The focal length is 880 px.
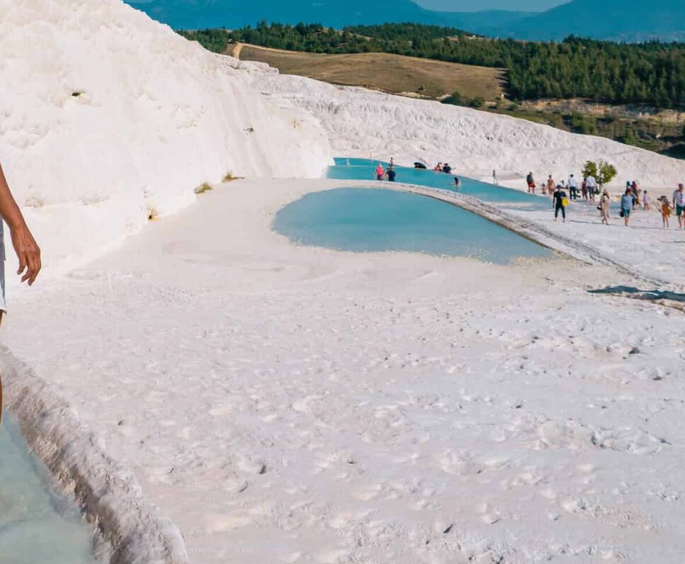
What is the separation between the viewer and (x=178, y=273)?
14.4 metres

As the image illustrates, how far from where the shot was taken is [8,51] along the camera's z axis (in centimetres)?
1477

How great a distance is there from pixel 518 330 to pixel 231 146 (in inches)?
824

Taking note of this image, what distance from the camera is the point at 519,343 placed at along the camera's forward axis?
934 centimetres

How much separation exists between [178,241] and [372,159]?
43.5m

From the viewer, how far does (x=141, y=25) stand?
867 inches

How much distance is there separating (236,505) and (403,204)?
19.4 metres

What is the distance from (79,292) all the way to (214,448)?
7790 mm

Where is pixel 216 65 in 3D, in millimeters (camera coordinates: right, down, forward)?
(-4460, -7657, 30610)

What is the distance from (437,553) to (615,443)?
8.49 feet

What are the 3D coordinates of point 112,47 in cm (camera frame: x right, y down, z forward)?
(-518, -529, 1938)

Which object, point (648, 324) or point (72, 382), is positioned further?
point (648, 324)

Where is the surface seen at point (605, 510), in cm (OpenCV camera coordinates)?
(140, 121, 490)

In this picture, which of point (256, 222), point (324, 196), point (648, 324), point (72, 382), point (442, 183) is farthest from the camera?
point (442, 183)

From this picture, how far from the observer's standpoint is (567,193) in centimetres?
3345

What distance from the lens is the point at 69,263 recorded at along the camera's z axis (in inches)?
580

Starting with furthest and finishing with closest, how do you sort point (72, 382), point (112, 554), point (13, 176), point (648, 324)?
point (13, 176) → point (648, 324) → point (72, 382) → point (112, 554)

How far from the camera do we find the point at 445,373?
7.82 metres

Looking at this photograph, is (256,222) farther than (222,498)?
Yes

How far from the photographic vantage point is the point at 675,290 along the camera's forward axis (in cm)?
1479

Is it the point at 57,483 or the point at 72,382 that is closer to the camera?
the point at 57,483

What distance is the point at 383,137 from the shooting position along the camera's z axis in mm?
66010

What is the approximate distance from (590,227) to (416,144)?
4170 centimetres
